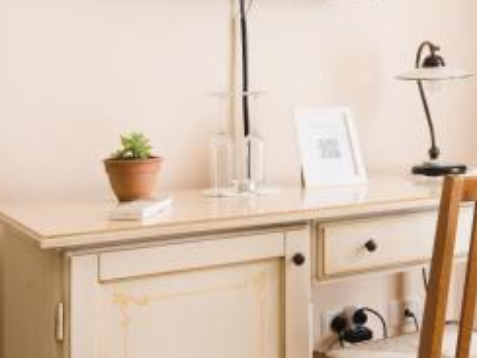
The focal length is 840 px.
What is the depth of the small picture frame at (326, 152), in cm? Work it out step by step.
Endpoints: (330, 107), (330, 187)
Actual size ≈ 22.0 cm
Apparent size = 187 − 107 = 80 px
Depth = focal length × actual size / apparent size = 840 × 22.0 / 80 = 231.0 cm
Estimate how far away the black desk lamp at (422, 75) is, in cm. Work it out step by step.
Endpoints: (433, 42), (430, 177)
Actual size ≈ 37.8 cm
Apparent size = √((433 − 430)² + (177 − 42)²) = 135 px
Depth = focal length × actual size / apparent size = 840 × 37.8 / 135 = 235.2 cm
